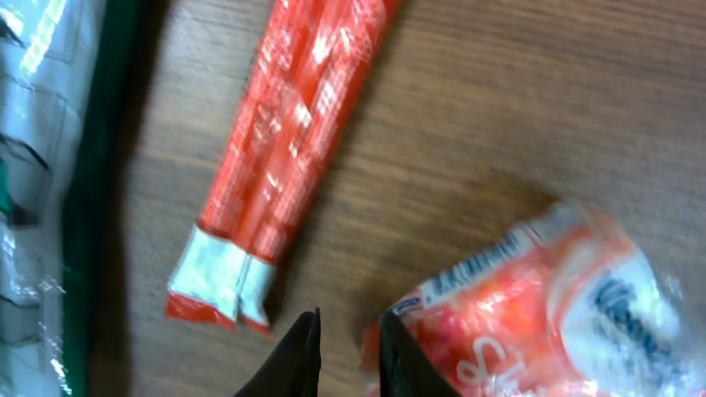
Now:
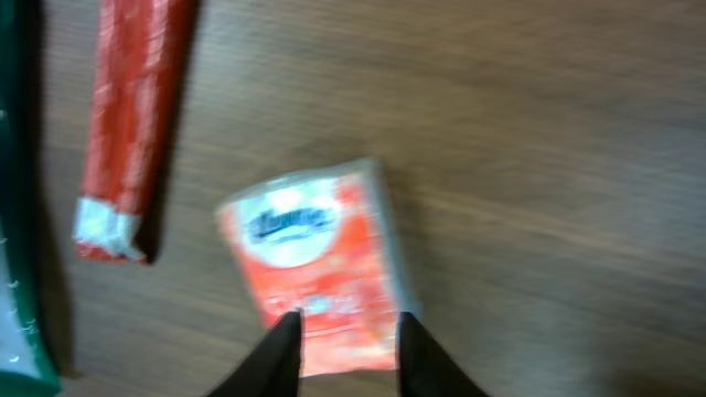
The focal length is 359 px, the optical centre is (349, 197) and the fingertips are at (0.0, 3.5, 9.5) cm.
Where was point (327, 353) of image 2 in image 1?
out of view
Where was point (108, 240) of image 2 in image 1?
[226, 298]
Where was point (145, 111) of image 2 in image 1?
[321, 114]
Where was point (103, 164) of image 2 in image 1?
[240, 184]
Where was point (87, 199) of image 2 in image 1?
[206, 234]
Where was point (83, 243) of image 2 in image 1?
[184, 298]
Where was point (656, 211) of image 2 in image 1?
out of view
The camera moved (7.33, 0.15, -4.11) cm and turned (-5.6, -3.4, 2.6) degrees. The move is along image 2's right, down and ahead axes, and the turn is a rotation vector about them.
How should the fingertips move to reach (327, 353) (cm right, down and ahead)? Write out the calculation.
In image 1: out of view, so can't triangulate
Estimated depth ≈ 13.4 cm
Right of the camera = (x − centre x) × depth ÷ focal length = (327 − 349) × 13.4 ÷ 359 = -0.8 cm
Down from the camera = (y − centre y) × depth ÷ focal length = (353 − 197) × 13.4 ÷ 359 = 5.8 cm
Offset = (right, down, depth) − fingertips = (-0.8, 5.8, 13.4) − (0.0, 3.5, 9.5) = (-0.8, 2.3, 3.9) cm
If I closed now, would that point be between the fingertips? no
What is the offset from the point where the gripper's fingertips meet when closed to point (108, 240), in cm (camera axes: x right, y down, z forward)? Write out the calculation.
In image 1: (226, 298)
Lens distortion: small
With the camera's turn undone = (226, 298) rotated by (5.6, 3.4, -2.6) degrees = (256, 264)
Disparity in x = 256 − 108 = 148 px
Pixels from centre = 256 − 349 = -93 px
Depth = (focal length × move right − pixels from centre × move ahead) ÷ disparity = (359 × 7.33 − (-93) × (-4.11)) ÷ 148 = (2631.47 − 382.23) ÷ 148 = 2249.24 ÷ 148 = 15.2 cm
Right of the camera = (x − centre x) × depth ÷ focal length = (108 − 349) × 15.2 ÷ 359 = -10.2 cm
Down from the camera = (y − centre y) × depth ÷ focal length = (240 − 197) × 15.2 ÷ 359 = 1.8 cm
Offset = (right, down, depth) − fingertips = (-10.2, 1.8, 15.2) − (0.0, 3.5, 9.5) = (-10.2, -1.7, 5.7) cm
If I closed now, would that point be between the fingertips? no
